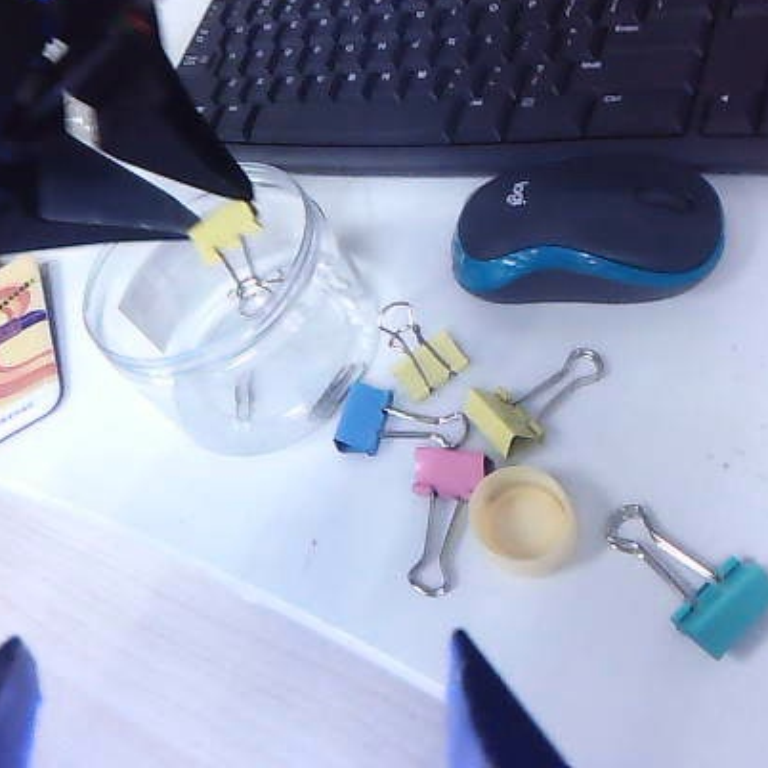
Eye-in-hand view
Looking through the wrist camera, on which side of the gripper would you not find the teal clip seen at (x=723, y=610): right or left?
left
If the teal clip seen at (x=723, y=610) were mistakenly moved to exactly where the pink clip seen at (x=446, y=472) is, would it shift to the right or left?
left
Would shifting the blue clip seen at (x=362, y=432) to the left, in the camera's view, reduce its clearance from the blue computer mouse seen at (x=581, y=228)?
no
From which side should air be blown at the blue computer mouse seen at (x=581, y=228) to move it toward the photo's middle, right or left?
right
